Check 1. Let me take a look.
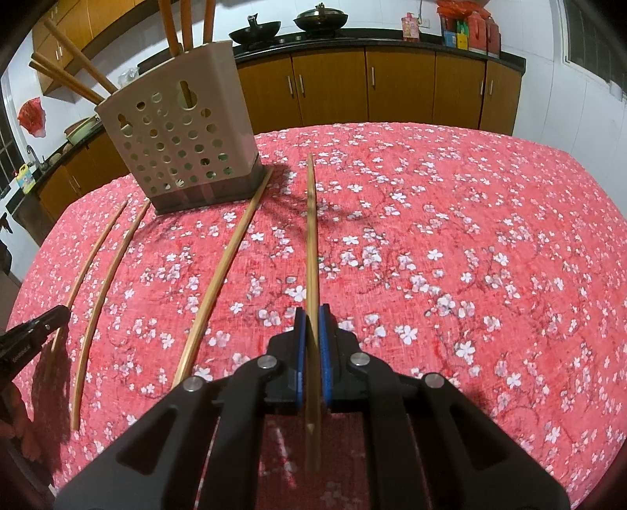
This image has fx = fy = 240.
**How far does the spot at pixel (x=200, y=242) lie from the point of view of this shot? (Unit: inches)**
Its depth is about 7.2in.

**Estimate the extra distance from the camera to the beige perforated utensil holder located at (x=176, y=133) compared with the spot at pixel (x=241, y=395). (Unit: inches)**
Around 3.7in deeper.

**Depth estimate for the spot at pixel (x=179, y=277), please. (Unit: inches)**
It's about 6.4in away.

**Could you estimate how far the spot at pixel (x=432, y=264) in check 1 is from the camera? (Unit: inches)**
Close to 5.6in.

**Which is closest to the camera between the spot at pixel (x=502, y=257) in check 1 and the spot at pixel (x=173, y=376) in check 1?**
Pretty sure it's the spot at pixel (x=173, y=376) in check 1.

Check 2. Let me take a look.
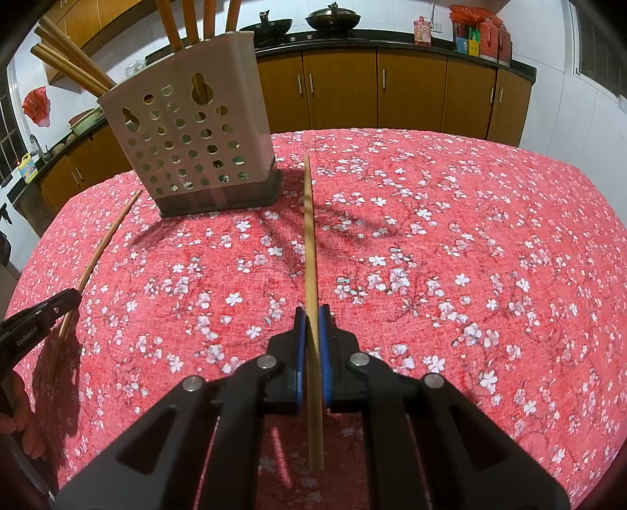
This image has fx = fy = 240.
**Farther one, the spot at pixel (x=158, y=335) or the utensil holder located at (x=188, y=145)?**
The utensil holder located at (x=188, y=145) is farther.

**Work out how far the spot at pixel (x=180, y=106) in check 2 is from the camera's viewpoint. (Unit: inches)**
5.0in or so.

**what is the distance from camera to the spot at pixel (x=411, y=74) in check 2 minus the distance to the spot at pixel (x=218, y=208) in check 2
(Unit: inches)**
28.6in, approximately.

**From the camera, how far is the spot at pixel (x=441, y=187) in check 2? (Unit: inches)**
Approximately 7.8in.

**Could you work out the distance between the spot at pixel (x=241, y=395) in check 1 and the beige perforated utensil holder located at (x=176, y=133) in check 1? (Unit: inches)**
Roughly 7.6in in a straight line.

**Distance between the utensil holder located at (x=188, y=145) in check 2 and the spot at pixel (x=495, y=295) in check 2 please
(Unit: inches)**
I get 9.6in.

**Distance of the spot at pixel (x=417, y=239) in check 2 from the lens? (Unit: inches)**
Around 6.3in.

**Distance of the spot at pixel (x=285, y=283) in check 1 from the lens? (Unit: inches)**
The depth is 5.8in.

